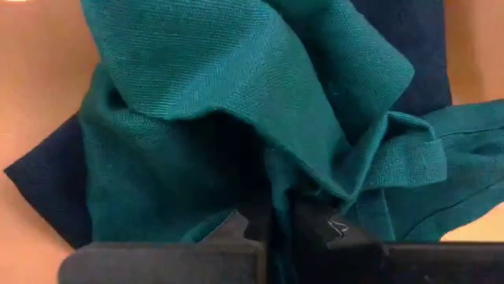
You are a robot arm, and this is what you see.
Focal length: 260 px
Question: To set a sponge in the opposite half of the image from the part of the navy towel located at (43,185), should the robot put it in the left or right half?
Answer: right

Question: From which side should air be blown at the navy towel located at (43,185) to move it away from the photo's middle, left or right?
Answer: right

